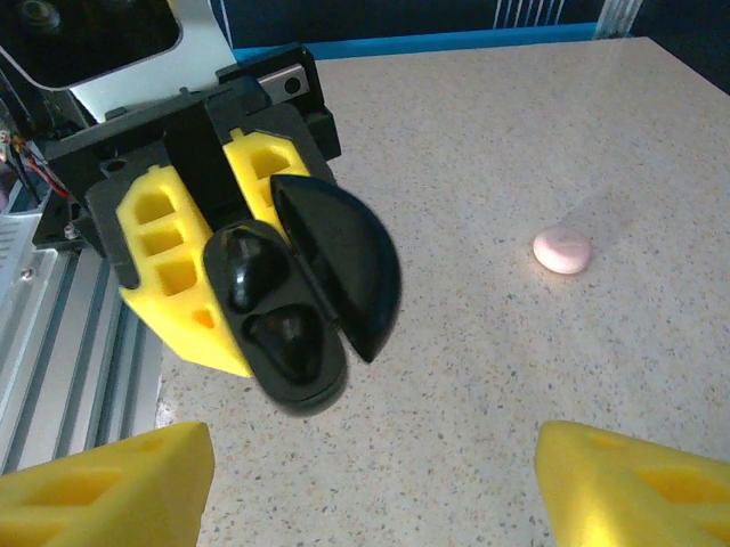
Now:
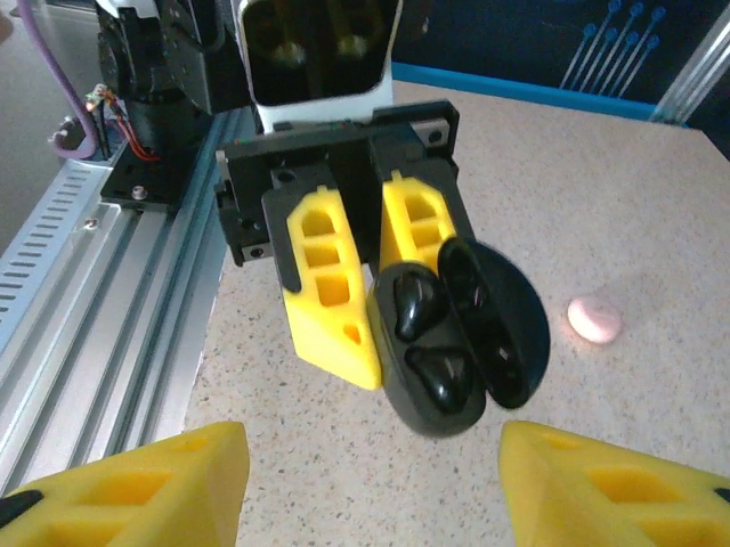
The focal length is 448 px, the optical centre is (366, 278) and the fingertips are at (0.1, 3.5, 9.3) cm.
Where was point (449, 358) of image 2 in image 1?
[289, 319]
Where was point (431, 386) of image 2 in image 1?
[271, 356]
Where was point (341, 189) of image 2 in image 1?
[178, 164]
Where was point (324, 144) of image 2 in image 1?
[153, 119]
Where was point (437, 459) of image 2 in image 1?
[419, 430]
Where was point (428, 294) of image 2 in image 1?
[255, 252]
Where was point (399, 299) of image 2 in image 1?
[228, 265]
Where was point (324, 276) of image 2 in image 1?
[166, 262]
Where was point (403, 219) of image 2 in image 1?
[250, 178]
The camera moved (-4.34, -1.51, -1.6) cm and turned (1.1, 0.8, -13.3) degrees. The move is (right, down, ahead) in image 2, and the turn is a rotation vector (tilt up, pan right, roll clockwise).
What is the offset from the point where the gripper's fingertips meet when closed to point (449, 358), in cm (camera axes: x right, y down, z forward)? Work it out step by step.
In image 1: (289, 319)
Lens distortion: small
With the camera's turn undone = (289, 319) rotated by (-1.1, -0.8, 13.3) degrees = (274, 308)
Disparity in x = 274 - 449 = -175 px
Pixels from centre = 274 - 366 = -92 px
Depth = (focal length × move right - pixels from centre × move ahead) / disparity = (448 × (-4.34) - (-92) × (-1.6)) / (-175) = (-1944.32 - 147.2) / (-175) = -2091.52 / (-175) = 12.0 cm
Right of the camera = (x - centre x) × depth / focal length = (449 - 366) × 12.0 / 448 = 2.2 cm
Down from the camera = (y - centre y) × depth / focal length = (358 - 278) × 12.0 / 448 = 2.1 cm
From the fingertips = (right, down, depth) - fingertips = (2.2, 2.1, 12.0) - (0.1, 3.5, 9.3) = (2.1, -1.4, 2.7) cm
If I closed now, would that point be between the fingertips? no
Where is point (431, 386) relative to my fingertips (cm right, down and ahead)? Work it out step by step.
In image 1: (271, 356)
Lens distortion: small
With the camera's turn undone = (271, 356) rotated by (-1.1, -0.8, 13.3) degrees = (248, 340)
Disparity in x = 248 - 431 = -183 px
Pixels from centre = 248 - 366 = -118 px
Depth = (focal length × move right - pixels from centre × move ahead) / disparity = (448 × (-4.34) - (-118) × (-1.6)) / (-183) = (-1944.32 - 188.8) / (-183) = -2133.12 / (-183) = 11.7 cm
Right of the camera = (x - centre x) × depth / focal length = (431 - 366) × 11.7 / 448 = 1.7 cm
Down from the camera = (y - centre y) × depth / focal length = (386 - 278) × 11.7 / 448 = 2.8 cm
From the fingertips = (right, down, depth) - fingertips = (1.7, 2.8, 11.7) - (0.1, 3.5, 9.3) = (1.6, -0.7, 2.4) cm
If I closed now, would that point be between the fingertips? no
